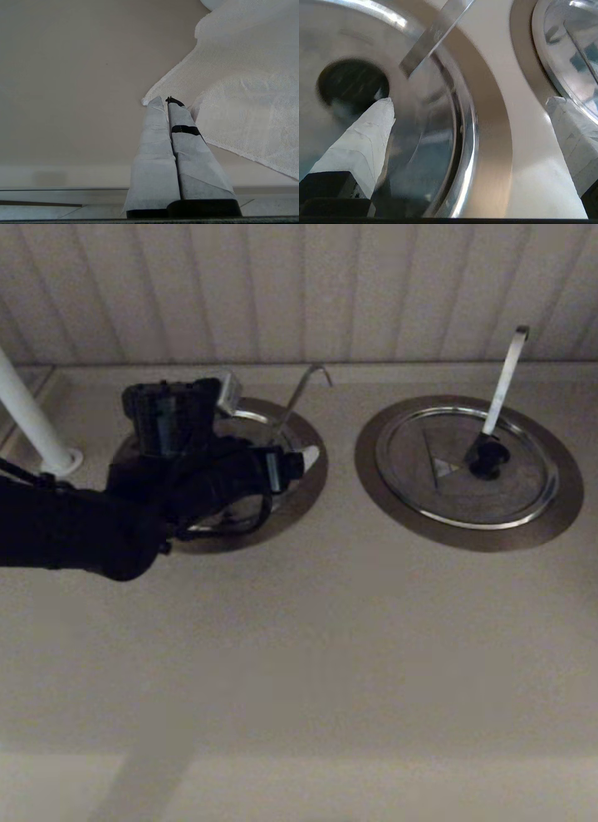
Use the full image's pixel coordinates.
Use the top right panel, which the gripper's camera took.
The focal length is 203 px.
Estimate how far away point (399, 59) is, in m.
0.19
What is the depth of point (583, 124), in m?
0.10
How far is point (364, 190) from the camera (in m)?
0.09
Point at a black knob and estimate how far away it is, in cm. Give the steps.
Pixel: (350, 81)
Edges: (326, 105), (376, 67)
Span in pixels = sqrt((376 - 326)^2 + (105 - 67)^2) = 63 px
Physical span: about 4.8 cm
Depth = focal length * physical span / span in pixels = 203 * 4.8 / 63 = 15.5 cm
